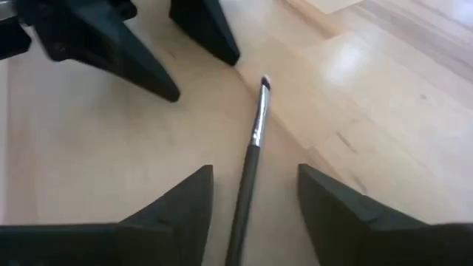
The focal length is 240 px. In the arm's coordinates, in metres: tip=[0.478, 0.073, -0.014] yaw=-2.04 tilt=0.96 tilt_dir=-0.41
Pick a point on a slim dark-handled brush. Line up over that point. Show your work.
Slim dark-handled brush: pixel (250, 166)
Spot straight below the gripper: (257, 174)
Error right in the picture ≈ -0.003 m
Error up in the picture ≈ 0.000 m
Picture right, in the arm's axes = (cos(yaw), sin(yaw)) = (cos(-2.04), sin(-2.04)) = (-0.452, -0.892)
Picture up, in the arm's axes = (-sin(yaw), cos(yaw)) = (0.892, -0.452)
Move = error right × picture right + error up × picture up = -0.003 × (-0.452, -0.892) + 0.000 × (0.892, -0.452) = (0.001, 0.003) m
Goal = tip + move = (0.478, 0.073) + (0.001, 0.003) = (0.479, 0.076) m
Length of the move = √(0.001² + 0.003²) = 0.003 m
Lined up before the move (within 0.02 m)? 0.003 < 0.02, so yes
